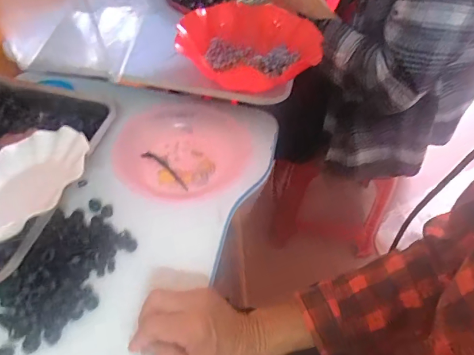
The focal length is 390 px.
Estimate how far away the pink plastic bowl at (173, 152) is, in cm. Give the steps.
Opposite edges: (112, 152), (251, 152)
Real size ≈ 21.8 cm
Size in pixels = 251 − 112 = 139 px
Distance from the camera = focal length × real size ÷ size in pixels = 390 × 21.8 ÷ 139 = 61.2 cm
